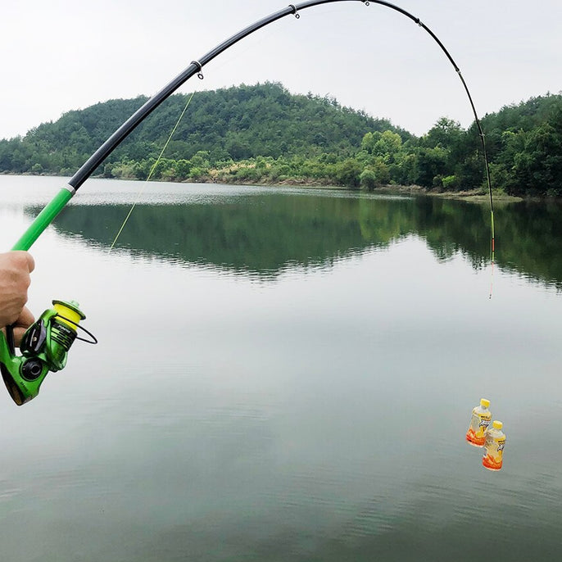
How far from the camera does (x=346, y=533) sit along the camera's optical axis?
397cm

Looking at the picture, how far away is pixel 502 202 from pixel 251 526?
4668cm

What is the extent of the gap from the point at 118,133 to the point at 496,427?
3.66 m

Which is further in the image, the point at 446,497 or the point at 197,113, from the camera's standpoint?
the point at 197,113

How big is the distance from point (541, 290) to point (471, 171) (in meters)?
46.4

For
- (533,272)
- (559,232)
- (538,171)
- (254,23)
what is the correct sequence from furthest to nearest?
(538,171)
(559,232)
(533,272)
(254,23)

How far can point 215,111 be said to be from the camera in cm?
6071

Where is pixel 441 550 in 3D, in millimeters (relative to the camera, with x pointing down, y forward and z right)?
(1591, 3841, 949)

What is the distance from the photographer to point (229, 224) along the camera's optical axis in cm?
2452

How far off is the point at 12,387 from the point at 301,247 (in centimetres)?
1759

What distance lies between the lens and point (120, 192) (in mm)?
47834

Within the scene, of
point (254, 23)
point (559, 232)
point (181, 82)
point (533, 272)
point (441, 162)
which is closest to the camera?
point (181, 82)

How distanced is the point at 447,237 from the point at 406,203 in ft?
69.5

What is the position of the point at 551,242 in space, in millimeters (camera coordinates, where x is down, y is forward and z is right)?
(-1250, 21228, 8862)

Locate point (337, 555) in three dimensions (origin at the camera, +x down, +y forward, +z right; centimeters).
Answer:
(159, 376, 32)

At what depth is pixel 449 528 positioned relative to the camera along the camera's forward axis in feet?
13.4

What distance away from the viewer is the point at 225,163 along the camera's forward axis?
7439 cm

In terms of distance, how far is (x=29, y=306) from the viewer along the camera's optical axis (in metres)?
10.1

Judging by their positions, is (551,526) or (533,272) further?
(533,272)

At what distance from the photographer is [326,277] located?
45.6 ft

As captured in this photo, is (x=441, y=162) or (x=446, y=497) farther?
(x=441, y=162)

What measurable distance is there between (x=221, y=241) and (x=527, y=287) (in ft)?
31.8

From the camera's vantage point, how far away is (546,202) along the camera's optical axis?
4565 centimetres
